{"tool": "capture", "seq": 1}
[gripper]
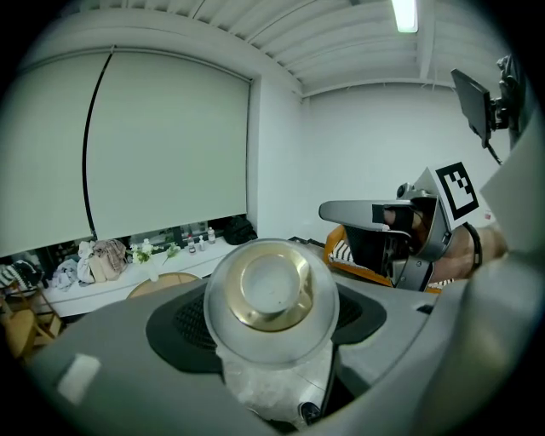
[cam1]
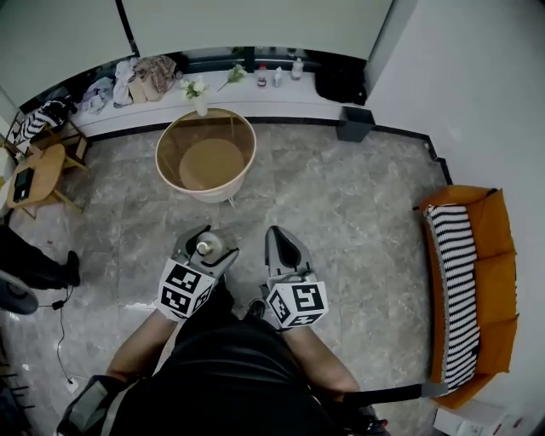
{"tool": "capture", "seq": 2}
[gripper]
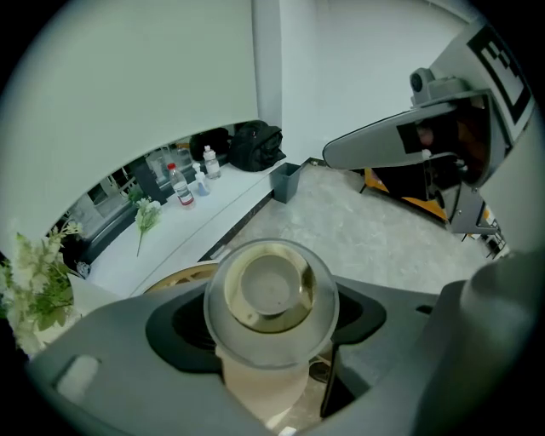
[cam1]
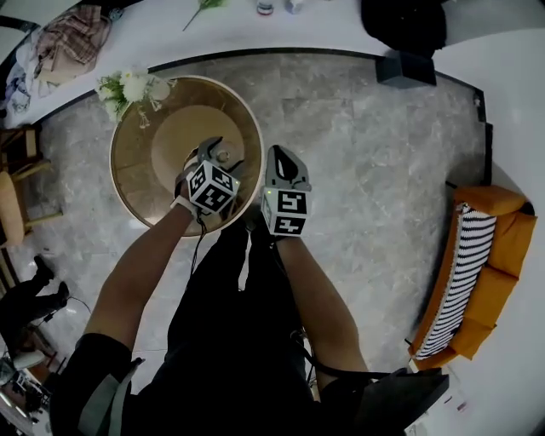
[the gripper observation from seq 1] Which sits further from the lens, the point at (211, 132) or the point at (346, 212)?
the point at (211, 132)
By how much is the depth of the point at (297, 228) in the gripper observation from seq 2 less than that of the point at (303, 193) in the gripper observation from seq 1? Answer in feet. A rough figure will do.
5 feet
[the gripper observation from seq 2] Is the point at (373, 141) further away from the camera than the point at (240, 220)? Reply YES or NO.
NO
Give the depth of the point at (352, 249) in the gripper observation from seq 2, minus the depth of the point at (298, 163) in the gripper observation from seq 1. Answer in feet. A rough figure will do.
-4 feet
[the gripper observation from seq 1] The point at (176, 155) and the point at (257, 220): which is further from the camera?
the point at (257, 220)
